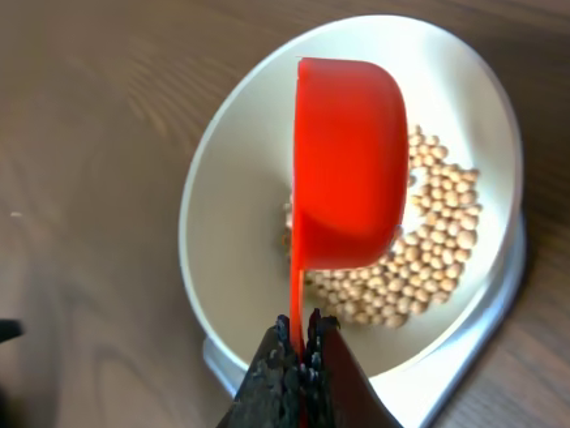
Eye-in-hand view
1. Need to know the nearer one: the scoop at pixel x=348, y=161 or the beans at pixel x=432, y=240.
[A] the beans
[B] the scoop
B
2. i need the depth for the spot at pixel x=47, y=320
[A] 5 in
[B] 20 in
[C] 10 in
B
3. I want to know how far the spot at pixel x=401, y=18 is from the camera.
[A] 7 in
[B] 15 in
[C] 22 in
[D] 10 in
A
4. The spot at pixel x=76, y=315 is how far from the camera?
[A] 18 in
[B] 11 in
A
